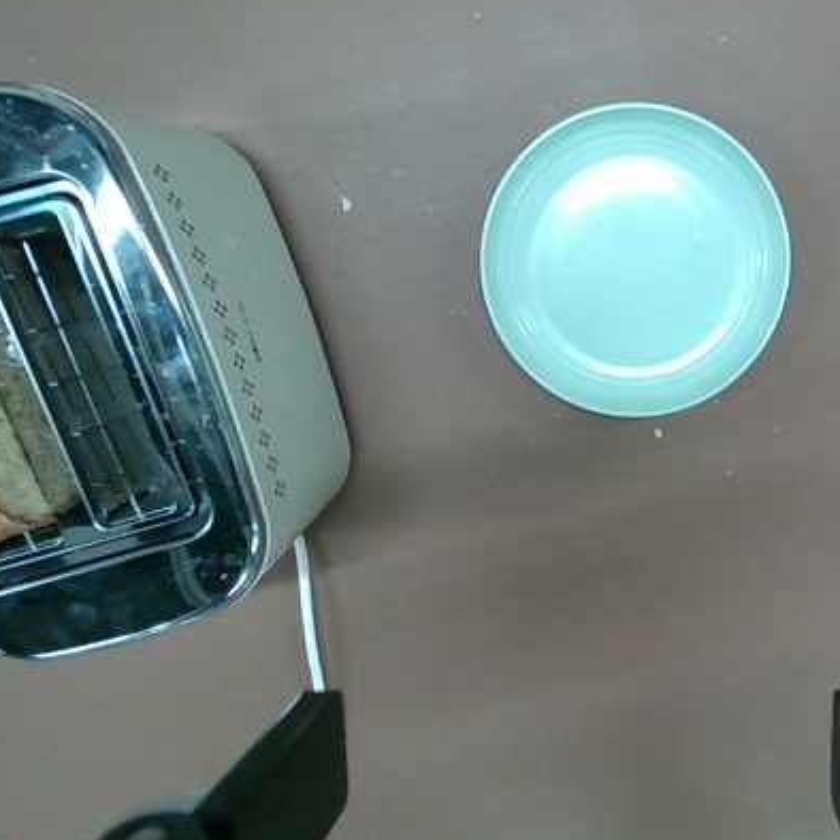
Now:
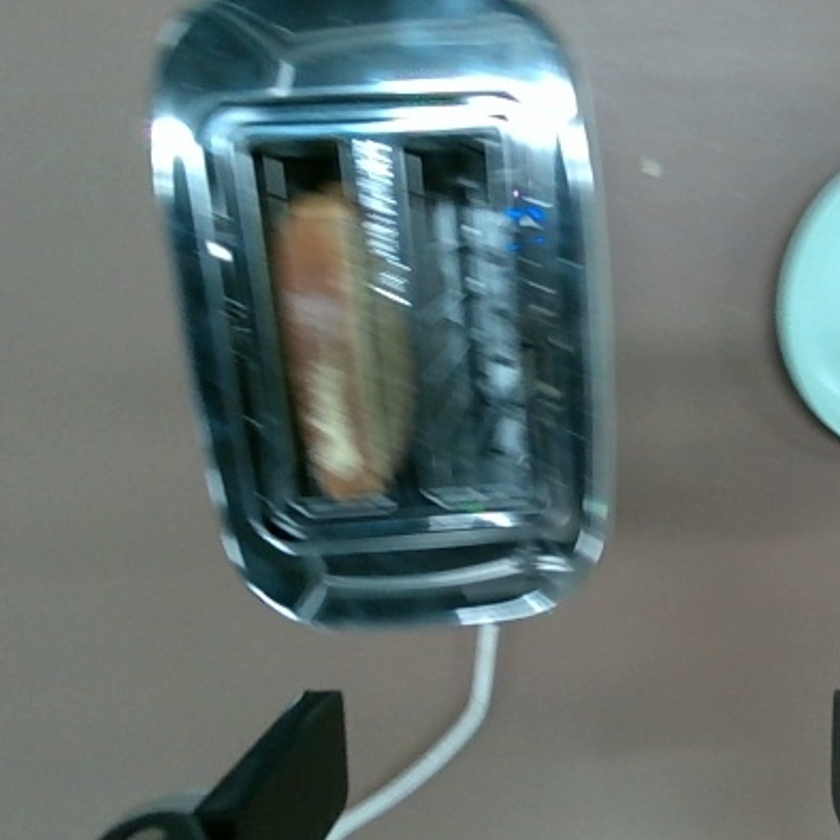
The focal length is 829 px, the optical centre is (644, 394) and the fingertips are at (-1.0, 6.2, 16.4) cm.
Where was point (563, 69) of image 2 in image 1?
[102, 145]
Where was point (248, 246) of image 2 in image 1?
out of view
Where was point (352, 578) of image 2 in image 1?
[48, 610]
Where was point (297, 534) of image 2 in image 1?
out of view
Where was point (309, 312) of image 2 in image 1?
out of view
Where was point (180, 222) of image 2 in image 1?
out of view
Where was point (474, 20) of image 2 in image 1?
[10, 122]
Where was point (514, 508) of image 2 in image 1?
[173, 519]
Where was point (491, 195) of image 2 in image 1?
[79, 261]
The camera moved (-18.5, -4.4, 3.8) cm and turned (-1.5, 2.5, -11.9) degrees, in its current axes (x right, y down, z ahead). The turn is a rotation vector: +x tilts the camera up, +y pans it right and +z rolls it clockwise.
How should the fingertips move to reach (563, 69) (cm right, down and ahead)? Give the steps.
In image 1: (102, 145)
Lens distortion: small
With the camera's turn undone = (102, 145) rotated by (1.5, -2.5, 11.9) degrees = (112, -1)
Parallax in x = 112 - 563 = -451 px
Pixels from centre = 112 - 644 = -532 px
Depth = (focal length × move right - pixels from centre × move ahead) / parallax = (829 × (-18.5) - (-532) × 3.8) / (-451) = (-15336.5 - (-2021.6)) / (-451) = -13314.9 / (-451) = 29.5 cm
Right of the camera = (x - centre x) × depth / focal length = (563 - 644) × 29.5 / 829 = -2.9 cm
Down from the camera = (y - centre y) × depth / focal length = (69 - 394) × 29.5 / 829 = -11.6 cm
Offset = (right, down, depth) - fingertips = (-2.9, -11.6, 29.5) - (-1.0, 6.2, 16.4) = (-1.9, -17.8, 13.1) cm
Between the fingers? no
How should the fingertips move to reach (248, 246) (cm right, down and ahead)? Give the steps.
In image 1: out of view, so can't triangulate
Depth ≈ 29.1 cm
Right of the camera = (x - centre x) × depth / focal length = (248 - 644) × 29.1 / 829 = -13.9 cm
Down from the camera = (y - centre y) × depth / focal length = (246 - 394) × 29.1 / 829 = -5.2 cm
Offset = (right, down, depth) - fingertips = (-13.9, -5.2, 29.1) - (-1.0, 6.2, 16.4) = (-12.9, -11.4, 12.7) cm
Between the fingers? no
